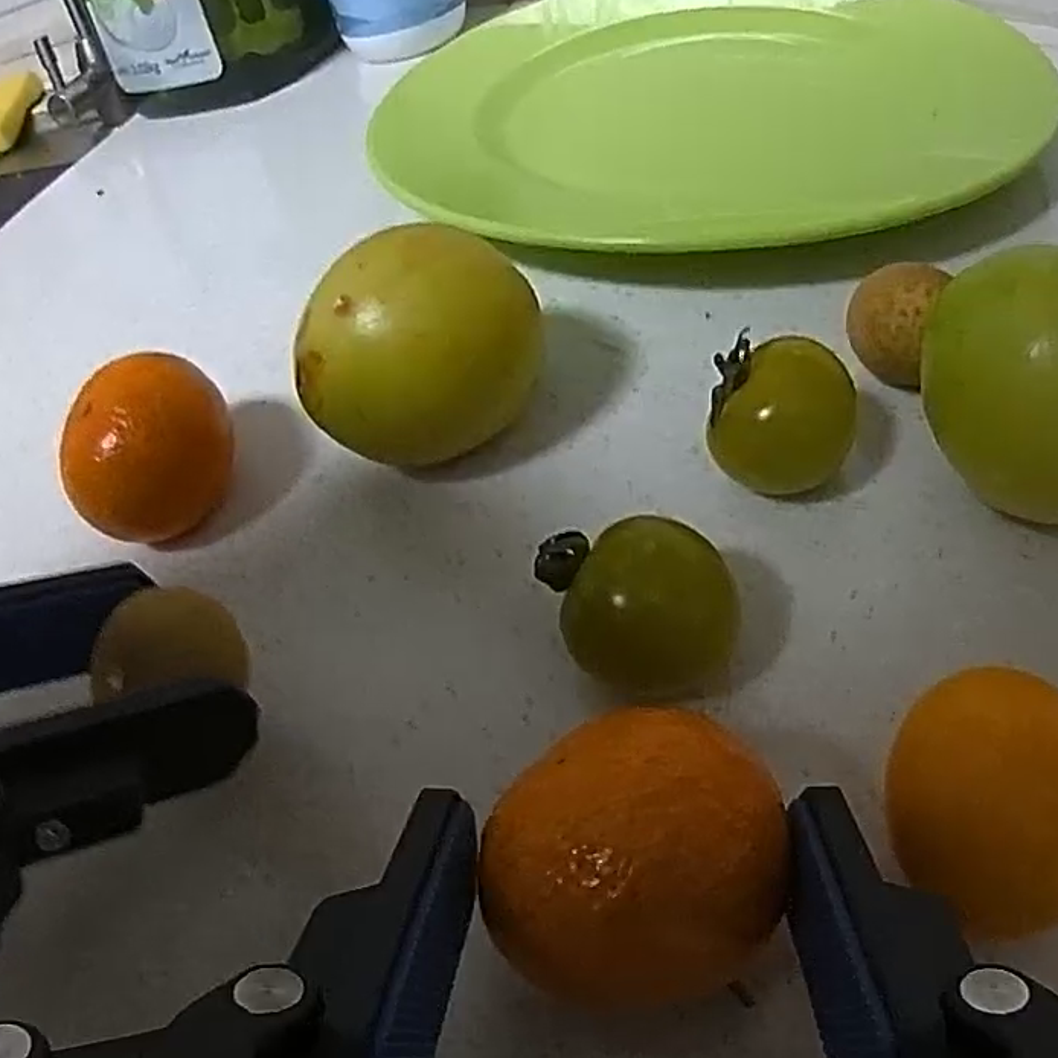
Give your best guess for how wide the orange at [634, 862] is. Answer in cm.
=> 3.7
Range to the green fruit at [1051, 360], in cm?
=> 13.6
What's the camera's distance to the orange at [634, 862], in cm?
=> 10.0
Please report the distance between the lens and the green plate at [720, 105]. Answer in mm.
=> 277
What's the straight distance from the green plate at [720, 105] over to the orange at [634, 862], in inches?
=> 10.0
